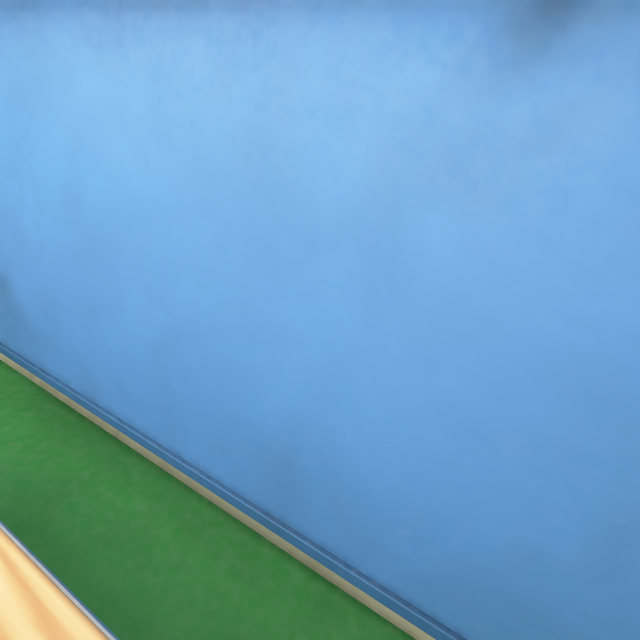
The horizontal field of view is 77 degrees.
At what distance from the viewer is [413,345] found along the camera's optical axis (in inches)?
28.30

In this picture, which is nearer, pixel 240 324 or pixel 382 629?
pixel 240 324

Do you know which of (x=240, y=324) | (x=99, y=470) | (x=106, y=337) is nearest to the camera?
(x=240, y=324)

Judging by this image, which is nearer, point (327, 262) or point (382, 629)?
point (327, 262)

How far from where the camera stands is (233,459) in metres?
1.101

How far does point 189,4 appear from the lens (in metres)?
0.740

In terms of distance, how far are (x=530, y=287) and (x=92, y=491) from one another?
190.0 cm

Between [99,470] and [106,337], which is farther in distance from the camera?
[99,470]

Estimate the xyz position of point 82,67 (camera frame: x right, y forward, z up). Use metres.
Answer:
(-0.552, 0.934, 0.587)

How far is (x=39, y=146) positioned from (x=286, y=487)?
1147 millimetres

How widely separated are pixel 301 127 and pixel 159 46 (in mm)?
372

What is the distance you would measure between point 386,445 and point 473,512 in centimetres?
19.8

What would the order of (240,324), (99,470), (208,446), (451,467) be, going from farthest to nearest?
1. (99,470)
2. (208,446)
3. (240,324)
4. (451,467)

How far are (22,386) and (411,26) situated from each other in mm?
2658

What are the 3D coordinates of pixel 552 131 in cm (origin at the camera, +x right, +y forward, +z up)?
(30.3, 52.3, 24.5)

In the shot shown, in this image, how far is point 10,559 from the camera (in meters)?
0.696

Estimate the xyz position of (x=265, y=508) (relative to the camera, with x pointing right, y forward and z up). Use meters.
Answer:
(-0.148, 1.095, -0.513)

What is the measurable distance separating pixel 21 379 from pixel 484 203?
272.7 cm

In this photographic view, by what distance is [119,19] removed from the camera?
2.739 ft

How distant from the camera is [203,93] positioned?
784 millimetres

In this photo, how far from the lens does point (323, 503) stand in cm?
96.9

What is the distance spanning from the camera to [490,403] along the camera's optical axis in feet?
2.227

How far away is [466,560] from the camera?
0.804 m
